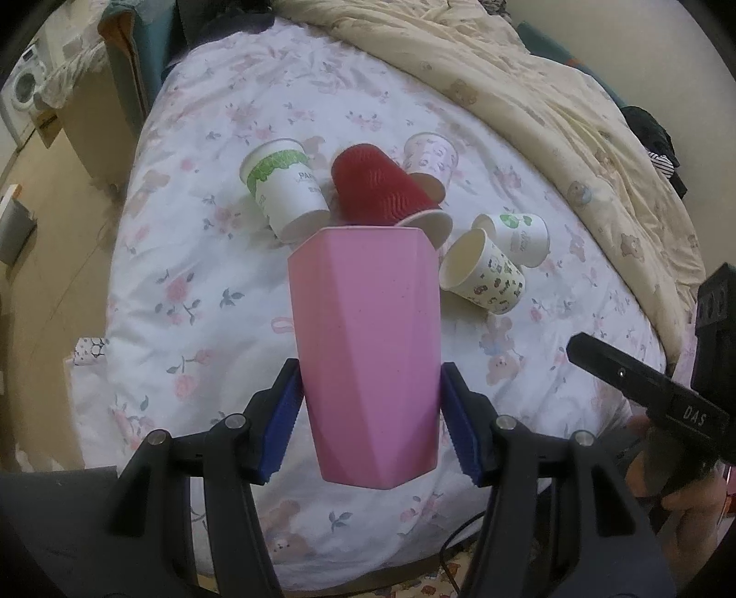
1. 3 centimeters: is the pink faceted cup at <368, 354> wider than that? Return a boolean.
True
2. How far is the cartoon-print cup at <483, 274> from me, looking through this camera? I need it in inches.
9.2 inches
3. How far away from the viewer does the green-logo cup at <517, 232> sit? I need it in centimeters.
27.6 centimeters
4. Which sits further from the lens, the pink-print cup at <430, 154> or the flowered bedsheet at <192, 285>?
The pink-print cup
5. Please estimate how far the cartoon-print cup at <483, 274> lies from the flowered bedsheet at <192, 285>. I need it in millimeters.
254 millimeters
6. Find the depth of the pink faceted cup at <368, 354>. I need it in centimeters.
9.1 centimeters
